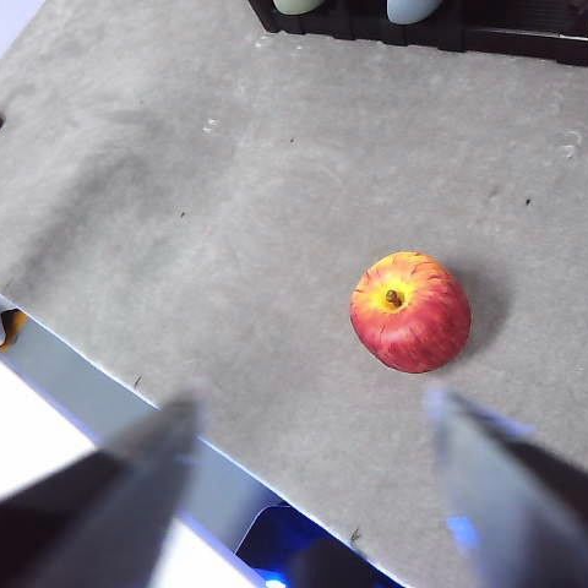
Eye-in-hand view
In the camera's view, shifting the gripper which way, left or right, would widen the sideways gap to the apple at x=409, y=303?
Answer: left
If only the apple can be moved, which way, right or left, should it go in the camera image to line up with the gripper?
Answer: left
